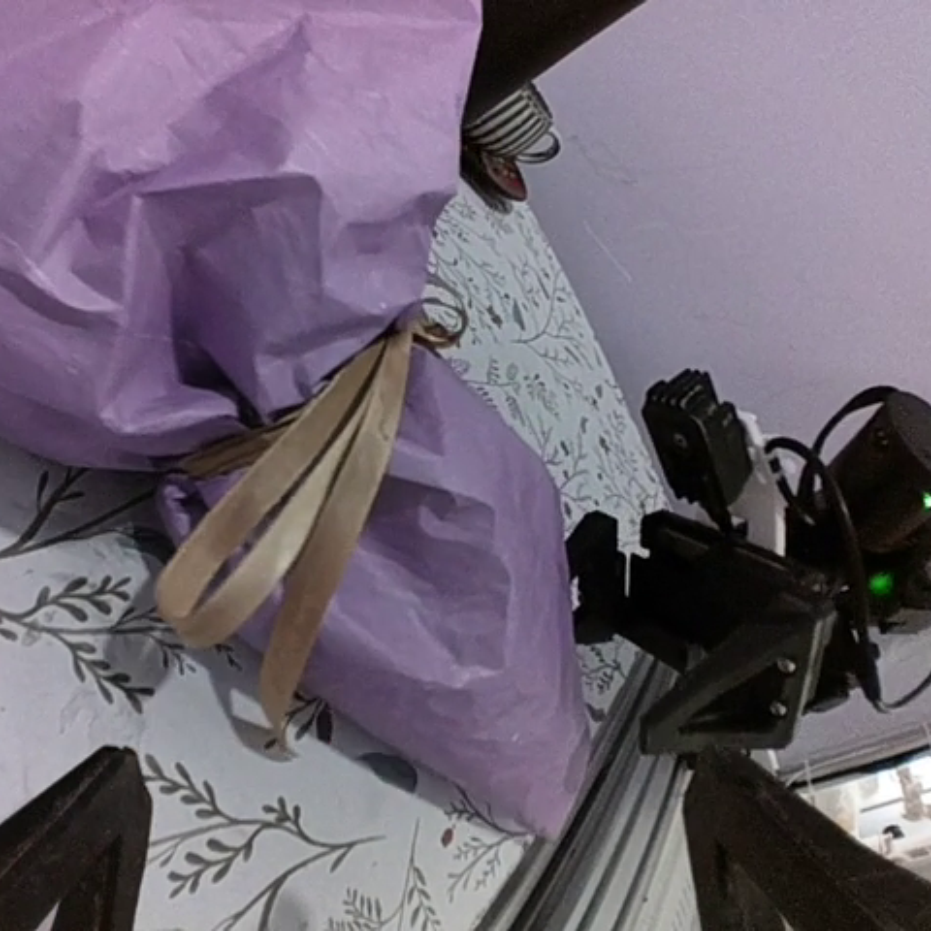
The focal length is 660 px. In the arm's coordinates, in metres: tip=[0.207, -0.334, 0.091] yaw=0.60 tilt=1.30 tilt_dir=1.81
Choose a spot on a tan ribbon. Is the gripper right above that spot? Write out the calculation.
Tan ribbon: pixel (315, 464)
Where the gripper would land: (143, 809)
Offset right in the image ≈ -0.008 m, ignoring height (the point only appears right of the landing spot because of the viewpoint)
Offset up in the image ≈ 0.071 m
Image right, in the arm's axes = (cos(yaw), sin(yaw)) = (cos(0.60), sin(0.60)) = (0.825, 0.565)
Image up, in the arm's axes = (-sin(yaw), cos(yaw)) = (-0.565, 0.825)
Move = offset right × image right + offset up × image up = -0.008 × (0.825, 0.565) + 0.071 × (-0.565, 0.825) = (-0.047, 0.054) m
Target = tip + move = (0.207, -0.334) + (-0.047, 0.054) = (0.160, -0.280) m
Length of the move = √((-0.047)² + 0.054²) = 0.072 m
Lined up (within 0.02 m)? 0.072 ≥ 0.02, so no
